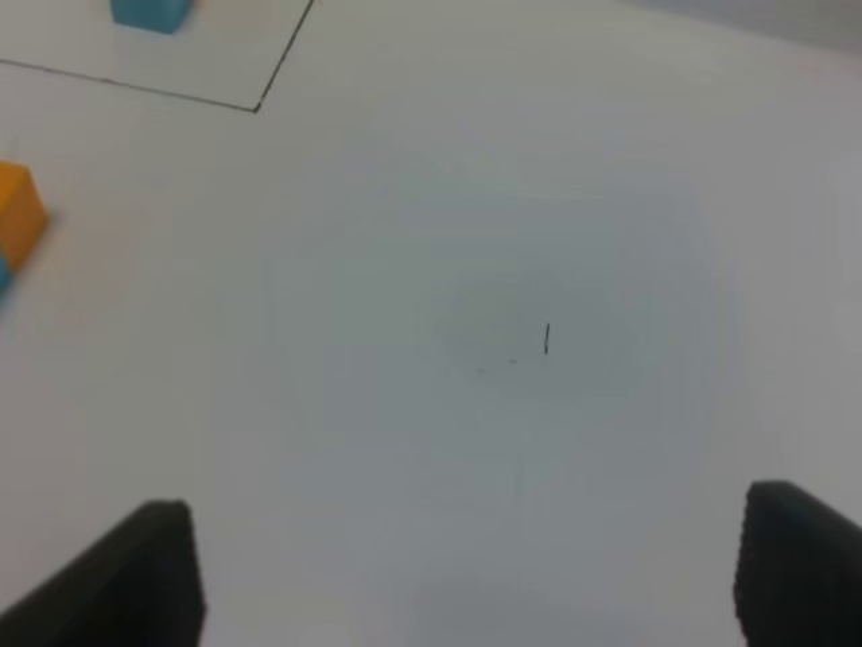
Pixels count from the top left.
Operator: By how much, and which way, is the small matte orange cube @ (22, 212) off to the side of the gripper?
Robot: left: 8.5 inches
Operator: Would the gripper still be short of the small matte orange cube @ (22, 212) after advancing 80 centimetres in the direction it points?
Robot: nope
